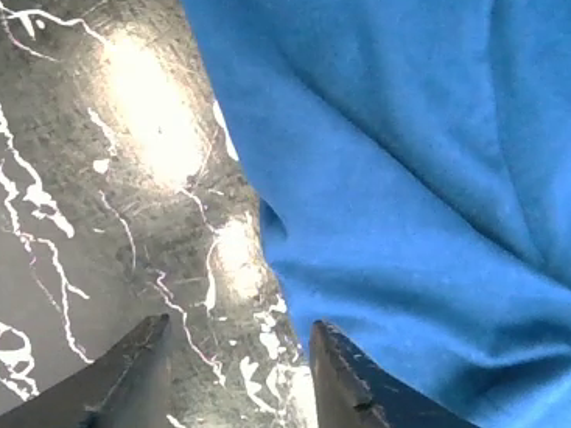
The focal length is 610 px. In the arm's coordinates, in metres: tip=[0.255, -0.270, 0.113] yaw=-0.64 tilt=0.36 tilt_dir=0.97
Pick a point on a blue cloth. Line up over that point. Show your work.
Blue cloth: pixel (450, 59)
Where the gripper would land: (248, 194)
Error right in the image ≈ 0.067 m
Error up in the image ≈ 0.050 m
Image right, in the arm's axes = (cos(yaw), sin(yaw)) = (cos(-0.64), sin(-0.64)) = (0.802, -0.597)
Image up, in the arm's axes = (-sin(yaw), cos(yaw)) = (0.597, 0.802)
Move = error right · image right + error up · image up = 0.067 · (0.802, -0.597) + 0.050 · (0.597, 0.802) = (0.084, 0.000) m
Target = tip + move = (0.255, -0.270) + (0.084, 0.000) = (0.339, -0.270) m
Length of the move = √(0.084² + 0.000²) = 0.084 m
Lined up to begin with (within 0.02 m)? 0.084 ≥ 0.02, so no
